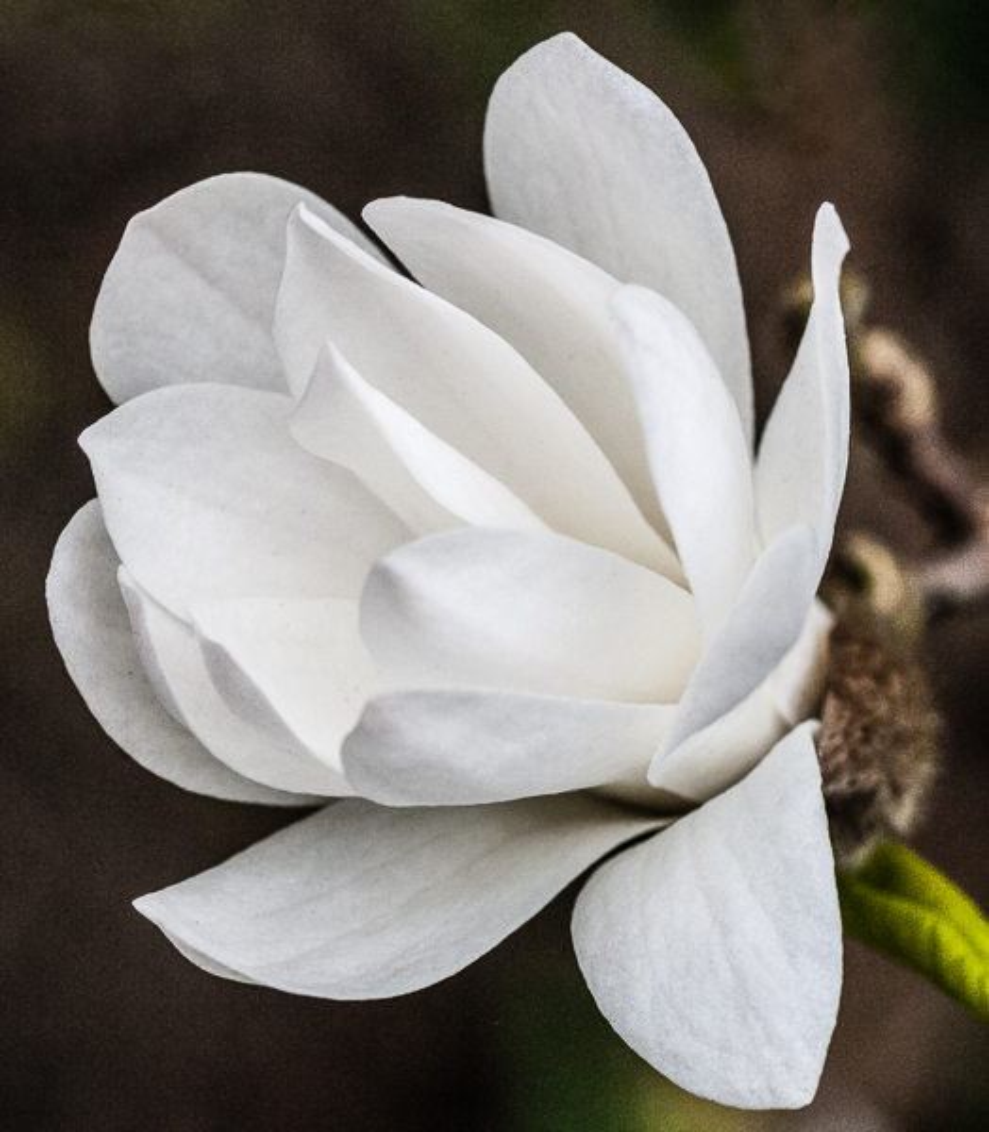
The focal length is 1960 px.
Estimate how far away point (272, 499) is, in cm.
21.2
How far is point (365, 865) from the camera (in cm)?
21.1
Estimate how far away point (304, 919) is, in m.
0.205
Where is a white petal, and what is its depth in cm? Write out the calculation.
Pixel: (385, 891)
Edge pixels: (170, 936), (653, 823)
Apparent size = √((653 − 170)² + (936 − 823)²) = 496 px
Actual size ≈ 5.2 cm
Depth = focal length × actual size ÷ apparent size = 1960 × 5.2 ÷ 496 = 20.5 cm
